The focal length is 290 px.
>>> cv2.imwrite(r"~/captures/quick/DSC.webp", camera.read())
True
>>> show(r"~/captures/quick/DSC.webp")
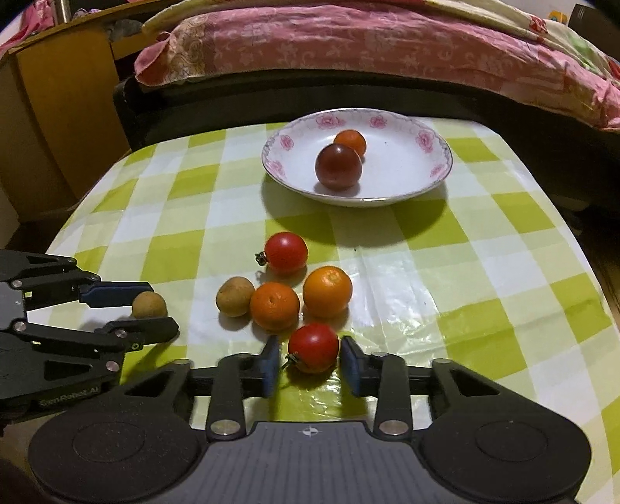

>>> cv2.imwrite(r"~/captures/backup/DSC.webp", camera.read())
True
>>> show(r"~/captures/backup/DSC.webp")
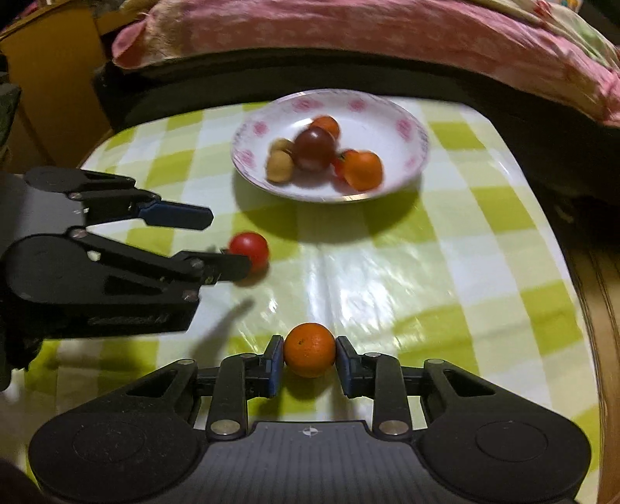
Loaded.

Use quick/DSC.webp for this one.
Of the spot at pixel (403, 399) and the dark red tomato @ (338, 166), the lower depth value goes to the spot at pixel (403, 399).
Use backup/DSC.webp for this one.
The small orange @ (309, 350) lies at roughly 128 millimetres from the camera.
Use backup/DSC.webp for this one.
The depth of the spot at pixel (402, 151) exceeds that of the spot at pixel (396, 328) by 66 millimetres.
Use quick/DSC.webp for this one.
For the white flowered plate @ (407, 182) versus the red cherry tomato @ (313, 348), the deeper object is the white flowered plate.
